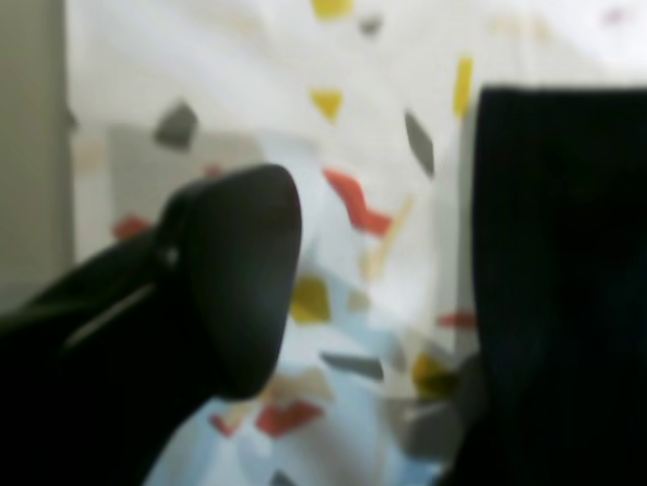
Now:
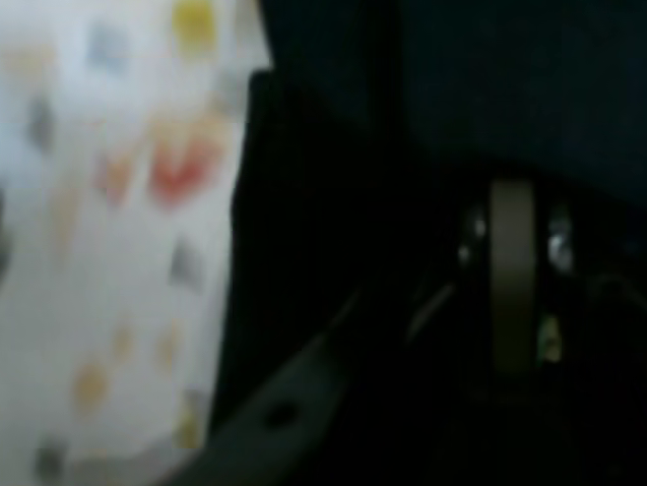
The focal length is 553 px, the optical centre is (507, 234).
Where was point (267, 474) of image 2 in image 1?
on the gripper
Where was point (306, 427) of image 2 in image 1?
on the gripper
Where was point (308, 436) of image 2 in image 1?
on the gripper
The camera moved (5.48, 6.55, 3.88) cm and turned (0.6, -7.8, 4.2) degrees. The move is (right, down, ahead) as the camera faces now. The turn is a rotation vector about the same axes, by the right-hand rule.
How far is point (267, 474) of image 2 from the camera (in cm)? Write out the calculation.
In image 1: it moves with the camera, so can't triangulate
Depth by eye ≈ 5.5 cm
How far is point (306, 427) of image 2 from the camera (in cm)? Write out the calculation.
In image 1: it moves with the camera, so can't triangulate
Depth by eye ≈ 6.1 cm
